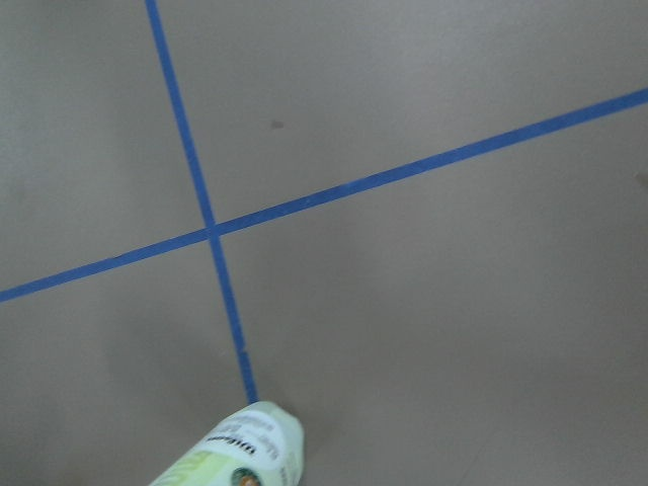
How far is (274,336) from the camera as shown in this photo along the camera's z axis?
39.0 cm

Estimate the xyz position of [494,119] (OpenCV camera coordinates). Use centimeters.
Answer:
(12.9, -9.2, 35.3)

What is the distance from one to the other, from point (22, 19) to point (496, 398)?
21.22 inches

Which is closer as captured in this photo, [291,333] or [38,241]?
[291,333]

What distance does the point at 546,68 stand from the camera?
1.134 feet

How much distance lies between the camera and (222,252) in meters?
0.40

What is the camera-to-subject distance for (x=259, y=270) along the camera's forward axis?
0.39m

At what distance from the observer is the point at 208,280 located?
0.40 metres

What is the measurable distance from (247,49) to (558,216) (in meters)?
0.28

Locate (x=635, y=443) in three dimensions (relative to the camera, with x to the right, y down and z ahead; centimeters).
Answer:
(22.4, 14.6, 33.4)

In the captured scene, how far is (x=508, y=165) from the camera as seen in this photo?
35.1 centimetres

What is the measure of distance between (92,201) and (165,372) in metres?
0.17

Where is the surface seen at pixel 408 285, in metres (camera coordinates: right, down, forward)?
(0.066, 0.034, 0.367)

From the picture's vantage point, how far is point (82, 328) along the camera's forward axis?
1.408 feet

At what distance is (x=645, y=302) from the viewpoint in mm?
333

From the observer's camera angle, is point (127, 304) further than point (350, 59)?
Yes

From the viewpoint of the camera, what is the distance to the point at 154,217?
413mm

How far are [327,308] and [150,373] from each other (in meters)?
0.17

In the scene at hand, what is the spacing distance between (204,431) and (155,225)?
7.28 inches

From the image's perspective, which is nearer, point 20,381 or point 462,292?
point 462,292

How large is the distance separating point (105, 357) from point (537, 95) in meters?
0.42
